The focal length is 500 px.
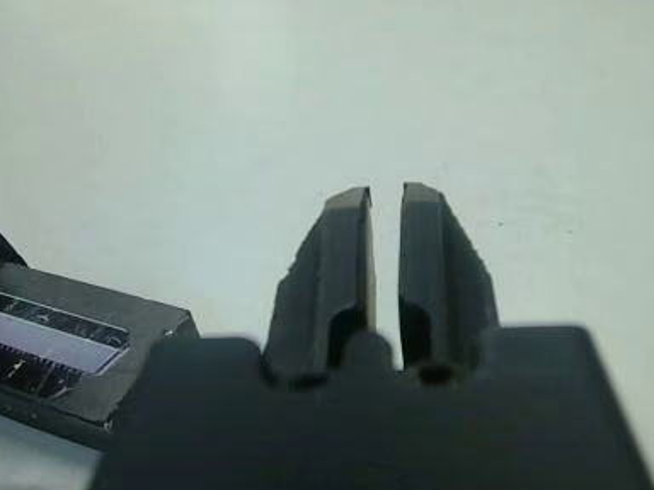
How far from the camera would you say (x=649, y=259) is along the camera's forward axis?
226 mm

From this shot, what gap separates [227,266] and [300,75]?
0.20 m

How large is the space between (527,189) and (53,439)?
245mm

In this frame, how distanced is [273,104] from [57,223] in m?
0.16

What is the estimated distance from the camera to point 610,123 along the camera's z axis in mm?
310

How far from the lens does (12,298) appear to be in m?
0.23

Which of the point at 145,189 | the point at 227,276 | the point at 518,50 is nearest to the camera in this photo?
the point at 227,276

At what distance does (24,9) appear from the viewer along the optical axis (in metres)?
0.56

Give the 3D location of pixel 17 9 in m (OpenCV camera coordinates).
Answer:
(-0.325, -0.250, 0.557)

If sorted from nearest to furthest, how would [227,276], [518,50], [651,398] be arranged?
[651,398] < [227,276] < [518,50]

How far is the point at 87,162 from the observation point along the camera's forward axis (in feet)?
1.09

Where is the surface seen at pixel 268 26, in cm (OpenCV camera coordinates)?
(-5.5, -20.6, 47.5)

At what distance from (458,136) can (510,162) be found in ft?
0.13

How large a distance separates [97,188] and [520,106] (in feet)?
0.90

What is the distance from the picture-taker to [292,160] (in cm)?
31.3

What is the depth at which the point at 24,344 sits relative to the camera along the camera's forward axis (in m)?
0.21

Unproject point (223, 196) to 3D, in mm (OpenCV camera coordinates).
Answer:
(-58, -28, 293)

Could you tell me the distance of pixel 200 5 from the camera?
0.53 meters

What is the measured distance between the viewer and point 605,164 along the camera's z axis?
0.918 feet

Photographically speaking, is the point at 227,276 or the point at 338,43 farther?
the point at 338,43

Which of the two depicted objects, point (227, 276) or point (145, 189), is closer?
point (227, 276)

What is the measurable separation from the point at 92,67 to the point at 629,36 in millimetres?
458
